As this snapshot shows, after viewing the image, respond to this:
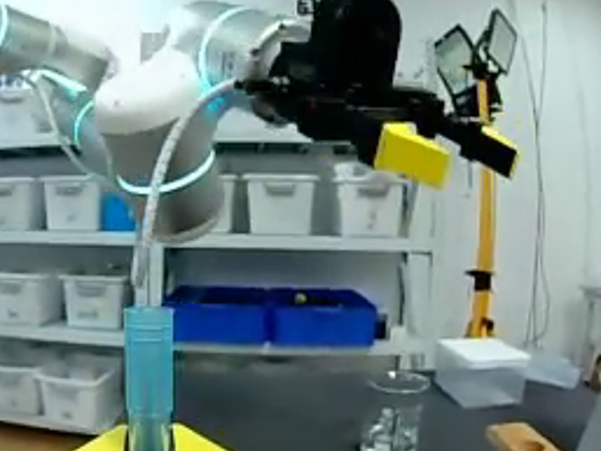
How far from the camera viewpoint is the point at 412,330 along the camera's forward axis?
7.671ft

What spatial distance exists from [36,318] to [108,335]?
1.103 feet

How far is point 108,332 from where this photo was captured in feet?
6.188

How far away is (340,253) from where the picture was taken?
2.503 meters

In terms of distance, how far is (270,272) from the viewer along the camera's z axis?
247.4 cm

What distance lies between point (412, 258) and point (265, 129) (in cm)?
98.9

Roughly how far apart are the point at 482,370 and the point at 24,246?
2.374 m

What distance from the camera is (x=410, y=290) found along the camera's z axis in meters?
2.404

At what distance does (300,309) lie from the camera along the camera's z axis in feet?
6.116

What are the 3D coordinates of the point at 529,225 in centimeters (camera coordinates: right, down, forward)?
(130.4, -1.6, 256.1)

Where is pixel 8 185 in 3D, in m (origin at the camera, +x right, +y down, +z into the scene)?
(-1.231, -0.187, 1.837)

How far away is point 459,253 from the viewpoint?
2.520 m

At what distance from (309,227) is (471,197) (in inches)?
41.74

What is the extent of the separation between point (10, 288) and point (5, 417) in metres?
0.600

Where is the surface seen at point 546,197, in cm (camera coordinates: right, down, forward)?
(144.5, -17.2, 260.6)

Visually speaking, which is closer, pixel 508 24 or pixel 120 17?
pixel 508 24

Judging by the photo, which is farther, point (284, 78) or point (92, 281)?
point (92, 281)

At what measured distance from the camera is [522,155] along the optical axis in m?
2.571

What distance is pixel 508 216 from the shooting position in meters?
2.552

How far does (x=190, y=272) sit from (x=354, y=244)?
2.993 feet

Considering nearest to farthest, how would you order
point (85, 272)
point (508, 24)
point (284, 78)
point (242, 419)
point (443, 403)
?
point (284, 78)
point (242, 419)
point (443, 403)
point (508, 24)
point (85, 272)

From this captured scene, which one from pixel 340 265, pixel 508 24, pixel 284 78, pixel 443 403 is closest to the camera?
pixel 284 78

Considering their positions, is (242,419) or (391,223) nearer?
(242,419)
